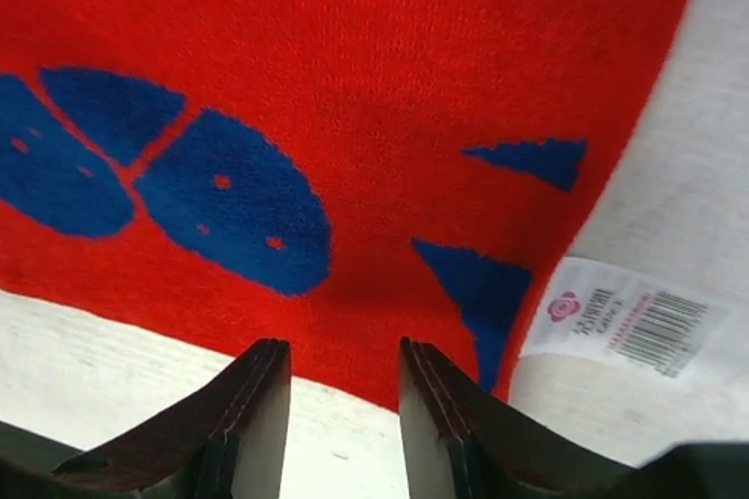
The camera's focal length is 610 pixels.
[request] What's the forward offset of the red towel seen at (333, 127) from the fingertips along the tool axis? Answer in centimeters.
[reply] 3.8 cm
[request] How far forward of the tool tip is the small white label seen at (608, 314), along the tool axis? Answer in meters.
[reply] 0.009 m
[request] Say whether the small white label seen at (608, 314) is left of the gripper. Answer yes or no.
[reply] no
